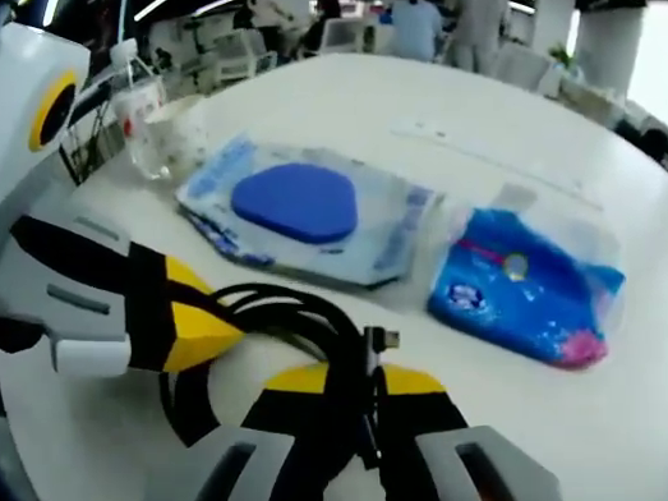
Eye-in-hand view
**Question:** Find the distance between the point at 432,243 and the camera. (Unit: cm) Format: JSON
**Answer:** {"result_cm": 18.5}

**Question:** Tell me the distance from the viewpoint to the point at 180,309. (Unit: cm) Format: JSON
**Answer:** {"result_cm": 10.1}

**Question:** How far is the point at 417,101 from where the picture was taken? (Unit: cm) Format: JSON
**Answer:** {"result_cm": 38.9}

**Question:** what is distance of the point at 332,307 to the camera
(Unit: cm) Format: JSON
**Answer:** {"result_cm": 14.2}

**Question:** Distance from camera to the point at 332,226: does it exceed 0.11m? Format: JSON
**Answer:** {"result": true}

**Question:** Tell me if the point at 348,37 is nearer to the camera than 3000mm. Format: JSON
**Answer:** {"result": true}

